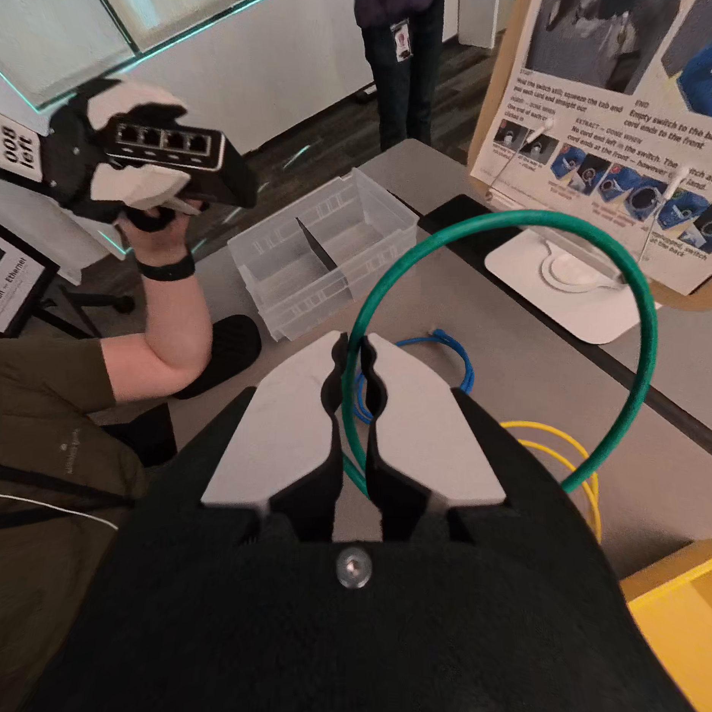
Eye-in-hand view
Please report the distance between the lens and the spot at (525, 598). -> 1.8 inches
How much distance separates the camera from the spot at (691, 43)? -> 8.9 inches
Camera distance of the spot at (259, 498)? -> 2.6 inches
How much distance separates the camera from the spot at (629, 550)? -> 12.1 inches
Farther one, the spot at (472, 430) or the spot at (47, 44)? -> the spot at (47, 44)
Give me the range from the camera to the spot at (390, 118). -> 52.8 inches
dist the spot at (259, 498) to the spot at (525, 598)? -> 2.0 inches
